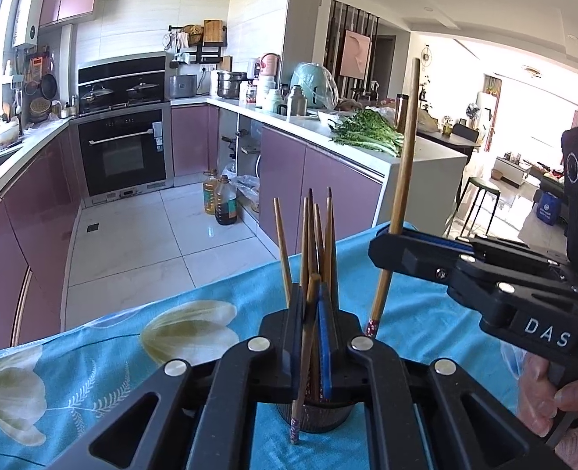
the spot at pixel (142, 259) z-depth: 1.50 m
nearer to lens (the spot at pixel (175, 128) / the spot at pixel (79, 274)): the spot at pixel (79, 274)
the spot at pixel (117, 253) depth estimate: 1.50 m
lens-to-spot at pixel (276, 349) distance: 0.08 m
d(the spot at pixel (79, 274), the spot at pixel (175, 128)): 1.42 m
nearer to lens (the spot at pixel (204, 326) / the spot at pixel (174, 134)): the spot at pixel (204, 326)
